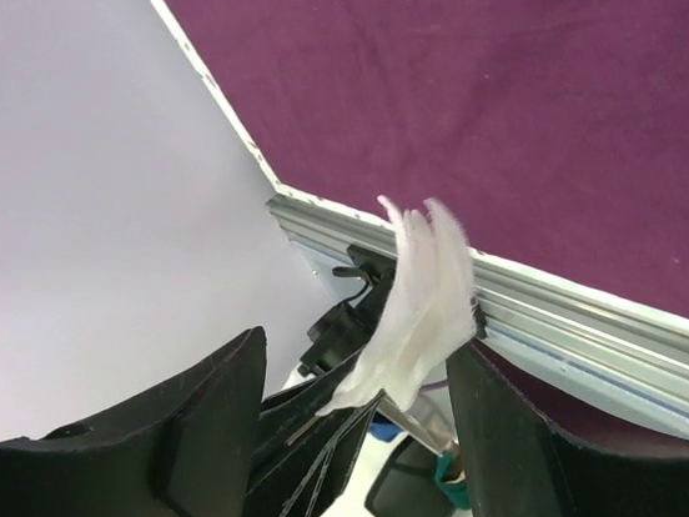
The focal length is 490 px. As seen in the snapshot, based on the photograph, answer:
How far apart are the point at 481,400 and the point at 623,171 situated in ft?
0.644

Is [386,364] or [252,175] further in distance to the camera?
[252,175]

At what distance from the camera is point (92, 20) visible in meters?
0.554

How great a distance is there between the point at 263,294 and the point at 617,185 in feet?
2.006

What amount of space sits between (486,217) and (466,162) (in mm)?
50

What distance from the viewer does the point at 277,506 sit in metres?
0.154

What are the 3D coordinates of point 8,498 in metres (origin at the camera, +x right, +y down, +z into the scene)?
(-0.031, 0.022, 0.044)

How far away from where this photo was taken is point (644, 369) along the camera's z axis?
0.351m

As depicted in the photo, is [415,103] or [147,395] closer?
[147,395]

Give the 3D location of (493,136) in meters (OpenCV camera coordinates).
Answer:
(0.090, -0.074, 0.297)

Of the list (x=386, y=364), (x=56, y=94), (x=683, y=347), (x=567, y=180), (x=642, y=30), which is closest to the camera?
(x=386, y=364)

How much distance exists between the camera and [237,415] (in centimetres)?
10.9

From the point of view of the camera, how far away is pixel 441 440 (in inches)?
36.49

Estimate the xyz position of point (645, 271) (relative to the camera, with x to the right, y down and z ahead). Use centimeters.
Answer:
(17.7, 0.8, 28.0)

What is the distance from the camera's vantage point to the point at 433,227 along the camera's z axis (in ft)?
0.475

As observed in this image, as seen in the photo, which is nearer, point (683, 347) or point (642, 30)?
point (642, 30)

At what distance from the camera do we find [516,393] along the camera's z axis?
3.50 inches

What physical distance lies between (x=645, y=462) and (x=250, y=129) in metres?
0.587

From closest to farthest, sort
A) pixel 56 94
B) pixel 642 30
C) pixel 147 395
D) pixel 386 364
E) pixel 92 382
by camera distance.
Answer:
pixel 147 395, pixel 386 364, pixel 642 30, pixel 56 94, pixel 92 382

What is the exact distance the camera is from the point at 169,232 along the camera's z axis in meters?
0.672

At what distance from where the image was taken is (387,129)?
0.375 metres

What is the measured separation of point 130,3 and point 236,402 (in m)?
0.604

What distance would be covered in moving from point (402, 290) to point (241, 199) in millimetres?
612
